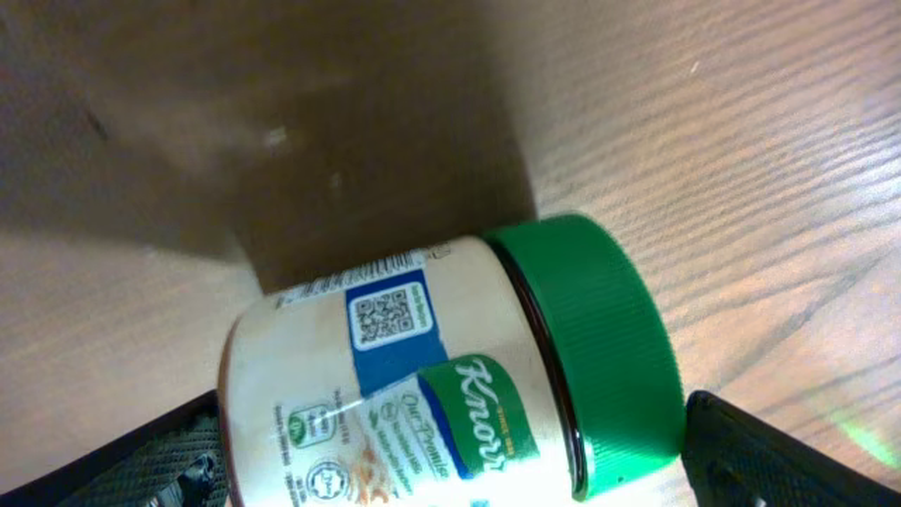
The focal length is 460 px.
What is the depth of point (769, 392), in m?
0.198
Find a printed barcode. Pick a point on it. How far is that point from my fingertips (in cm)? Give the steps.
Where the fingertips would meet: at (450, 415), depth: about 9.5 cm
Printed barcode: at (401, 262), depth: about 9.7 cm
Forward = object depth - fingertip depth = 9.7 - 9.5 = 0.2 cm
Right of the fingertips: about -1.0 cm
Down from the fingertips: about -3.2 cm
Total distance = sqrt(forward^2 + right^2 + down^2) = sqrt(0.2^2 + (-1.0)^2 + (-3.2)^2) = 3.4 cm
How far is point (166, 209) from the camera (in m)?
0.112
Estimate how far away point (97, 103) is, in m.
0.099
